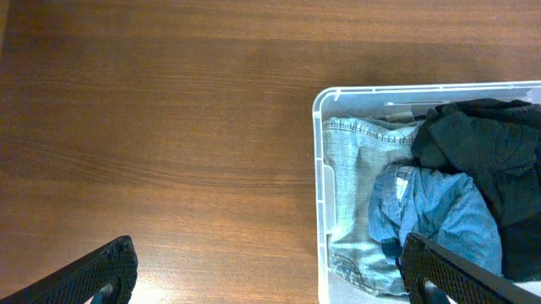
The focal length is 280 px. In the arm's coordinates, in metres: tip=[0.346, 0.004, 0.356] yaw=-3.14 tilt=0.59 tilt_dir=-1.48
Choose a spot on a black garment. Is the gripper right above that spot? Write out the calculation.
Black garment: at (479, 134)
Going straight down, the gripper lands at: (284, 202)
Offset right in the picture ≈ 0.224 m
Offset up in the picture ≈ 0.085 m
Picture right, in the arm's axes = (cos(yaw), sin(yaw)) = (cos(-3.14), sin(-3.14)) = (-1.000, -0.002)
Picture up, in the arm's axes = (-sin(yaw), cos(yaw)) = (0.002, -1.000)
Move = offset right * picture right + offset up * picture up = 0.224 * (-1.000, -0.002) + 0.085 * (0.002, -1.000) = (-0.224, -0.085) m
New position = tip + move = (0.346, 0.004) + (-0.224, -0.085) = (0.122, -0.081) m
Distance to move = sqrt((-0.224)^2 + (-0.085)^2) = 0.240 m
Lined up (within 0.02 m)? 0.240 >= 0.02, so no
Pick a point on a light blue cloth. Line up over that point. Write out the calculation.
Light blue cloth: at (427, 202)
Going straight down, the gripper lands at: (284, 202)
Offset right in the picture ≈ 0.170 m
Offset up in the picture ≈ 0.008 m
Picture right, in the arm's axes = (cos(yaw), sin(yaw)) = (cos(-3.14), sin(-3.14)) = (-1.000, -0.002)
Picture up, in the arm's axes = (-sin(yaw), cos(yaw)) = (0.002, -1.000)
Move = offset right * picture right + offset up * picture up = 0.170 * (-1.000, -0.002) + 0.008 * (0.002, -1.000) = (-0.170, -0.008) m
New position = tip + move = (0.346, 0.004) + (-0.170, -0.008) = (0.176, -0.004) m
Distance to move = sqrt((-0.170)^2 + (-0.008)^2) = 0.170 m
Lined up to begin with (within 0.02 m)? 0.170 >= 0.02, so no
